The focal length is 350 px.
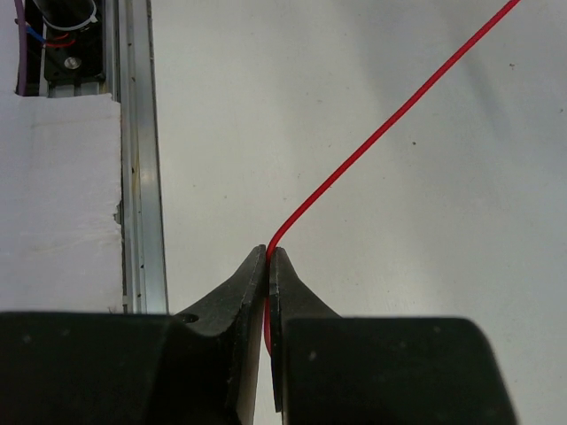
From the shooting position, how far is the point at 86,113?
413 mm

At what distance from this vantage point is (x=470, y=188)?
0.411m

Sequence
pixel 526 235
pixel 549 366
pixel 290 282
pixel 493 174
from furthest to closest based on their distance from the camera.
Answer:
pixel 493 174 > pixel 526 235 > pixel 549 366 > pixel 290 282

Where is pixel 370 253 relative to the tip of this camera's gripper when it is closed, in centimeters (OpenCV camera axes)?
(10.0, 2.2, 22.4)

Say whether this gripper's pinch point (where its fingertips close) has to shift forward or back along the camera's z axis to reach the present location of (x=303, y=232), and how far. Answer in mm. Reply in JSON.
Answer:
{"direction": "forward", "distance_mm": 228}

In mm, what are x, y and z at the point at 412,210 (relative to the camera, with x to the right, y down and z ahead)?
(147, -9, 395)

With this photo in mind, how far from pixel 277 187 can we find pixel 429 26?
349mm

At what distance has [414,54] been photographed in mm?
482

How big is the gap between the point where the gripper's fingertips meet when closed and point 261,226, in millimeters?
228

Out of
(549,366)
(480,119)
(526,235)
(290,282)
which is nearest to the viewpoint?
(290,282)

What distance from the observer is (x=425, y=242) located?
382 millimetres

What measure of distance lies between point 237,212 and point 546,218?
359 millimetres

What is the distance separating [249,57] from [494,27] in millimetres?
371

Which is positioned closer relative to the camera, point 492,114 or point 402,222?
point 402,222

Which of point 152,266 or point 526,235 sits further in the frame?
point 526,235

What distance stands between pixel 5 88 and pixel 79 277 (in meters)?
0.269

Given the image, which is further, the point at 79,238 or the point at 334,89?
the point at 334,89

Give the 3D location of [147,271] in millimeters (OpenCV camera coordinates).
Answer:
(-139, 55, 352)

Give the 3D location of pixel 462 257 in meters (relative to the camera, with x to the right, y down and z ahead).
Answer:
(0.196, 0.043, 0.379)

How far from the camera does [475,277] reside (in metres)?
0.371

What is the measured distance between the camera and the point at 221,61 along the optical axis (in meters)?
0.456

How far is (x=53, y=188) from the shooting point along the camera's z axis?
375 millimetres

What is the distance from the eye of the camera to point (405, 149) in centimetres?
42.4

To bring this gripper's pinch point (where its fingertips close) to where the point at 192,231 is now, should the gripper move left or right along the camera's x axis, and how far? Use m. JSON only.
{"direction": "left", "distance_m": 0.091}

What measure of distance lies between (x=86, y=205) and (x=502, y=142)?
50.3 cm

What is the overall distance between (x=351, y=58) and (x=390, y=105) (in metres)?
0.089

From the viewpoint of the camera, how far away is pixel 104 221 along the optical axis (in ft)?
1.197
